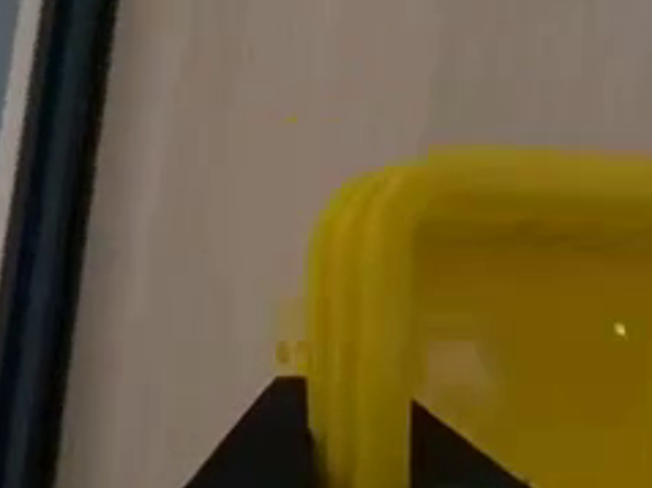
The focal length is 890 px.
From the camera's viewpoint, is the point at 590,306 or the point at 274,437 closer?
the point at 274,437

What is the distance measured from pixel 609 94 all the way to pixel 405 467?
0.606 ft

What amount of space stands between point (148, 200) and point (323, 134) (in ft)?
0.20

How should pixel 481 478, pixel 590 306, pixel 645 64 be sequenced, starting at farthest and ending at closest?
pixel 645 64
pixel 590 306
pixel 481 478

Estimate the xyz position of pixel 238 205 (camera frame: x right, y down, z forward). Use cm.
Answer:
(-2.7, -1.1, 26.5)

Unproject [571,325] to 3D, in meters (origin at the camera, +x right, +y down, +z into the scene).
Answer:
(0.036, 0.012, 0.135)

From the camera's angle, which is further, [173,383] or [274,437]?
[173,383]

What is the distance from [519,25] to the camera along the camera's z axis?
0.25 meters

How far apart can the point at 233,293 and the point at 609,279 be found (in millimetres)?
147

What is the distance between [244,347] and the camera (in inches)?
10.27

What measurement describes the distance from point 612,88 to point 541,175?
16.4 centimetres

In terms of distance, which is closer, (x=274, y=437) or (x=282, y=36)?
(x=274, y=437)

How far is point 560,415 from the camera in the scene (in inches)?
5.29

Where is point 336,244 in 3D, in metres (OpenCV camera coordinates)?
(0.001, 0.000, 0.085)

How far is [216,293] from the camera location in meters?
0.27

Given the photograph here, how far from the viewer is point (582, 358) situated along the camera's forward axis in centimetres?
13.5

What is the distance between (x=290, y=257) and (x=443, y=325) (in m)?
0.13

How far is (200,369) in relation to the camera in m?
0.26

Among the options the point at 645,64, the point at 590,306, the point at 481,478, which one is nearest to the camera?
the point at 481,478

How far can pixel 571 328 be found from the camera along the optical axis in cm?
13.5

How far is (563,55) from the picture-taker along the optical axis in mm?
246

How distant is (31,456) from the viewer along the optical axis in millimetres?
270
